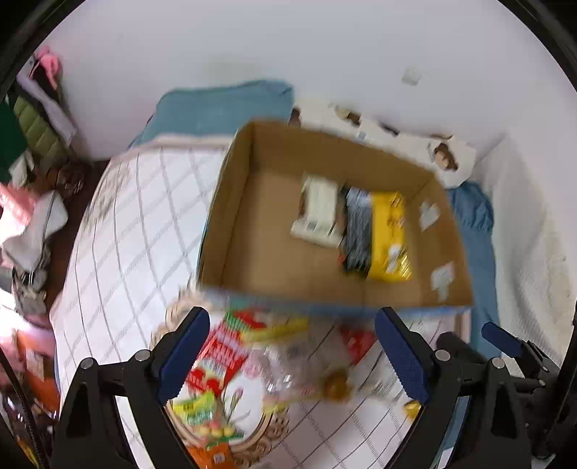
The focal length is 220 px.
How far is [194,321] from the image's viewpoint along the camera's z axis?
91mm

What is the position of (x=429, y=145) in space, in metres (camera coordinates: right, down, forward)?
(0.690, -0.448, 0.878)

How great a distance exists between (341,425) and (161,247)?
0.374 metres

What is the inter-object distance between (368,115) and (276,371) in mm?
1139

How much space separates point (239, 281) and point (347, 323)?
15.9 cm

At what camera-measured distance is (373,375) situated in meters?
0.260

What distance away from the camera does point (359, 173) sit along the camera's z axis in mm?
341

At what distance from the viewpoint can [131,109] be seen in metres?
0.961

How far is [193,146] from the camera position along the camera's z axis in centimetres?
38.5

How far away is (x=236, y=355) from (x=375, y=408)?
0.729ft

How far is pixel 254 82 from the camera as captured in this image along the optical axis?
870mm

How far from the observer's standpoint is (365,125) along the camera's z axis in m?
0.931

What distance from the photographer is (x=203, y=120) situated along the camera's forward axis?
34.27 inches

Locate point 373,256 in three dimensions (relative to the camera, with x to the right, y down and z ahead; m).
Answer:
(0.120, 0.030, 0.302)

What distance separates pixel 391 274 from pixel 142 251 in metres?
0.370

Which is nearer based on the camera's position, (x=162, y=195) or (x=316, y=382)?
(x=316, y=382)

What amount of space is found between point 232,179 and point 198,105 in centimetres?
89.5

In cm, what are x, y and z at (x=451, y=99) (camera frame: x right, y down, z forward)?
(79.8, -68.3, 73.1)

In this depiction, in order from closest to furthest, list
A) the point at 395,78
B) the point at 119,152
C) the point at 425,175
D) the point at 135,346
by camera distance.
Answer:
the point at 135,346 → the point at 425,175 → the point at 395,78 → the point at 119,152

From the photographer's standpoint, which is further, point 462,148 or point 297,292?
point 462,148

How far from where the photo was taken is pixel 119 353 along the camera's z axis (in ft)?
0.731

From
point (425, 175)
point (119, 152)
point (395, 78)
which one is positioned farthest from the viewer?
point (119, 152)

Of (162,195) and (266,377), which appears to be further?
(162,195)
